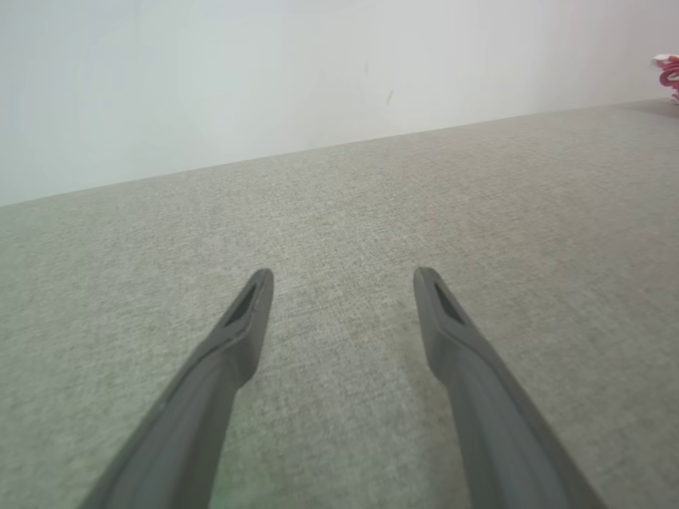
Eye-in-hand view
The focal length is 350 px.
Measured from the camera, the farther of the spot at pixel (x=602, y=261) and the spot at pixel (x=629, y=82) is the spot at pixel (x=629, y=82).
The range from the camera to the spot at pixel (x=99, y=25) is 34.9 cm.
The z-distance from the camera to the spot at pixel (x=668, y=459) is 8.0 cm.
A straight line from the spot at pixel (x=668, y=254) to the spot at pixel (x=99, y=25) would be 50.3 cm long.
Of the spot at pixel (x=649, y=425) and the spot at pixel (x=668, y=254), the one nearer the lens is the spot at pixel (x=649, y=425).
